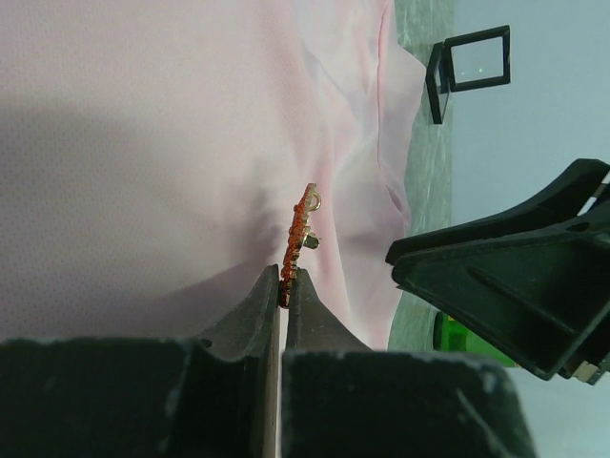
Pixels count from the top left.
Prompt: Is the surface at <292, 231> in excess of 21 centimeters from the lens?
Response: No.

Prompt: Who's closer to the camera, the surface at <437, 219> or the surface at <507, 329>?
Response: surface at <507, 329>

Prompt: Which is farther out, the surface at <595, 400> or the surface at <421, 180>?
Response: surface at <595, 400>

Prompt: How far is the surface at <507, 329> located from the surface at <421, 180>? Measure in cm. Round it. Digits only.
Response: 27

